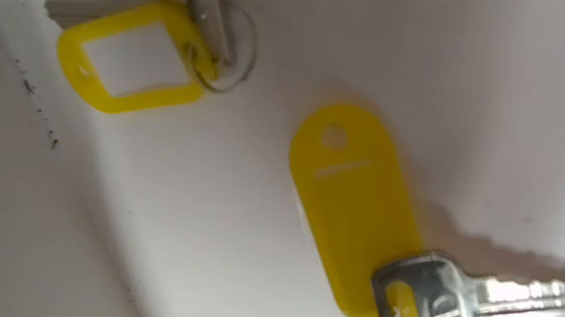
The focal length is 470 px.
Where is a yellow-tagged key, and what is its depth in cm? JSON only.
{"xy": [343, 154], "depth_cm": 10.2}
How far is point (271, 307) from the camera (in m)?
0.138
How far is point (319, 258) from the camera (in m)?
0.122
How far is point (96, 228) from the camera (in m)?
0.153
